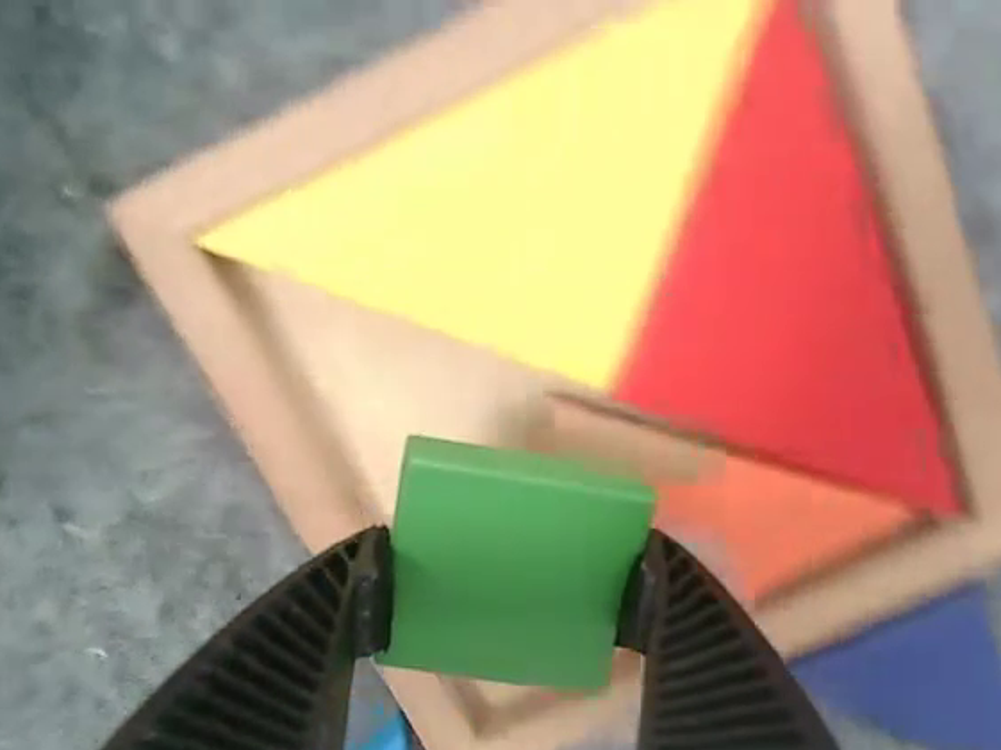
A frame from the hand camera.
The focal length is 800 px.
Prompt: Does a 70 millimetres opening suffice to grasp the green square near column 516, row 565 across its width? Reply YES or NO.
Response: YES

